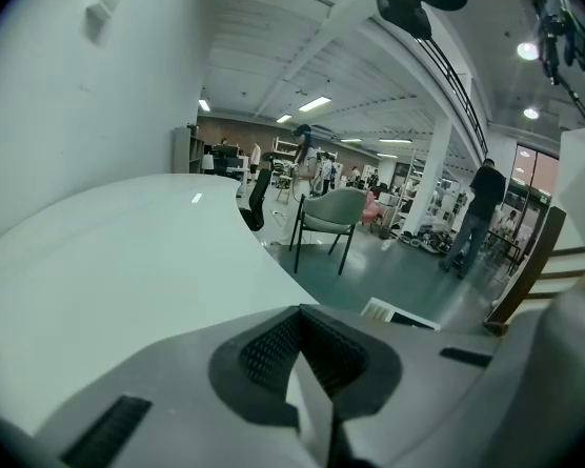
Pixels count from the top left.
Input: how far away is the point at x=329, y=278 from the camera in this shot
Answer in m.
Output: 1.36 m.
Input: How far does the point at x=302, y=159 lie from the point of view of this shot? Answer in m.
Output: 1.65 m.
Input: The point at x=223, y=108 closer than the point at x=185, y=206? Reply YES or NO.
Output: NO.
Input: Tell me how far it is between the point at x=329, y=278 and the point at x=302, y=159. Answer in m.
Output: 1.28 m.
Input: Please tell me the depth of the point at x=214, y=104 as seen from the camera. Answer in m.
Output: 3.90 m.
Input: how far away is the point at x=338, y=283 from the camera in this shot
Answer in m.
Output: 1.31 m.
Input: Next, the distance between the point at x=185, y=206 and the point at x=223, y=108. Answer in m.
Output: 5.91 m.
Input: Next, the distance between the point at x=338, y=283 and the point at x=214, y=104. Answer in m.
Output: 6.01 m.
